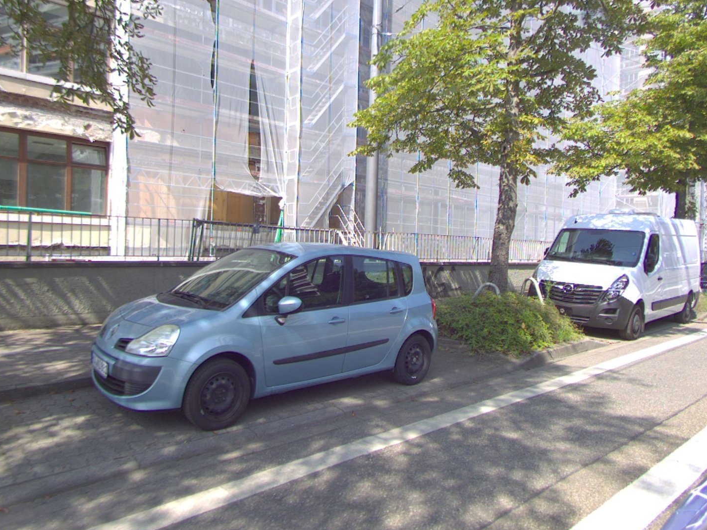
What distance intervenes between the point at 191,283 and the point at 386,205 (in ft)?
67.9

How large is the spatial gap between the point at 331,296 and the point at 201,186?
47.7 ft

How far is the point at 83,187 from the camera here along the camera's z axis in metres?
19.6

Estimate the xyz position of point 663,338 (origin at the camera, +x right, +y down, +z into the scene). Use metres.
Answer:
(5.80, 1.31, 9.85)

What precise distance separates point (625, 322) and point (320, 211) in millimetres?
12135

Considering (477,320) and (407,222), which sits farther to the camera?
(407,222)

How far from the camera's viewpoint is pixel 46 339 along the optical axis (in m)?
6.51

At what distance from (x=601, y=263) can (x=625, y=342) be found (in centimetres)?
162

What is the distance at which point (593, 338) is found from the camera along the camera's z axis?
929cm

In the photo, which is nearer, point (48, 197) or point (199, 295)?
point (199, 295)

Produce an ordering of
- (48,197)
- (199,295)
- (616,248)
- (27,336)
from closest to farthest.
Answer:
(199,295)
(27,336)
(616,248)
(48,197)

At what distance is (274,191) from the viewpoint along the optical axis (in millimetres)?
18816

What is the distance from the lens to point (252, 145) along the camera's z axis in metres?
18.0

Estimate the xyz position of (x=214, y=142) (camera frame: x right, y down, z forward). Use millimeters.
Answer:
(-4943, -4166, 16937)

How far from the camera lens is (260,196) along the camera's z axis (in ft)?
66.7

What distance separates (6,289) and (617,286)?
33.9 feet

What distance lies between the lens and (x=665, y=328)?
37.5 ft

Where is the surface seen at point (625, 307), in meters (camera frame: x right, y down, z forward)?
(4.98, 0.74, 9.56)

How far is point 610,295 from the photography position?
9.63 metres

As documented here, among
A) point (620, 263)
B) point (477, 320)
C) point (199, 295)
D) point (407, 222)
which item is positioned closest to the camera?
point (199, 295)

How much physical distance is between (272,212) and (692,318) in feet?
48.1

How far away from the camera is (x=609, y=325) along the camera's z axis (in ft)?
31.7

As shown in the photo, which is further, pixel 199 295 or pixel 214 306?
pixel 199 295
